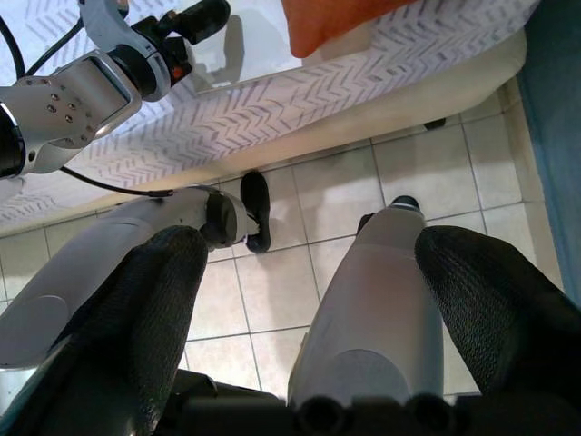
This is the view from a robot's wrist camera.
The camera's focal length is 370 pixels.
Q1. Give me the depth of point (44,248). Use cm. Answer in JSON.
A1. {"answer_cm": 98.4}

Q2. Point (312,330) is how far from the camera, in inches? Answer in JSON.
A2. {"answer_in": 8.4}

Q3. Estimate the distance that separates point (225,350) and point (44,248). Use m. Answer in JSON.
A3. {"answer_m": 0.572}

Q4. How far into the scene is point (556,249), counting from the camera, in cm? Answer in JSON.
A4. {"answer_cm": 64.2}

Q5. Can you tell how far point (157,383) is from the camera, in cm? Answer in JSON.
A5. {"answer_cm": 7.1}

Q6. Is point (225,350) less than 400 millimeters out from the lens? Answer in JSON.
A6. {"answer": false}

